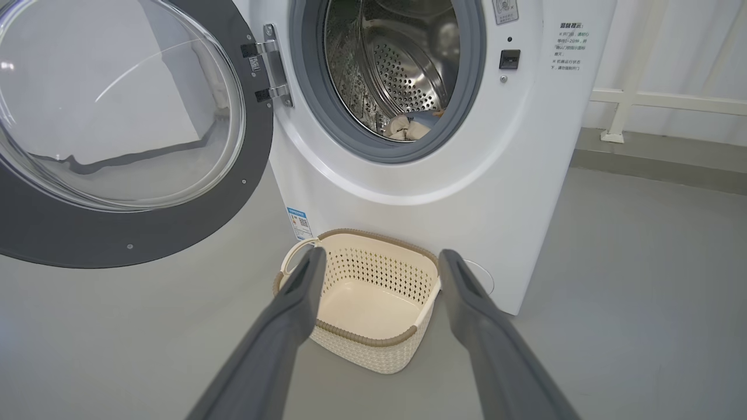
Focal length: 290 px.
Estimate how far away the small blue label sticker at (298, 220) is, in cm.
76.5
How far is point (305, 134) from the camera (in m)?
0.556
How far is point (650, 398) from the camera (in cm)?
38.5
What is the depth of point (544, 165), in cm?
34.9
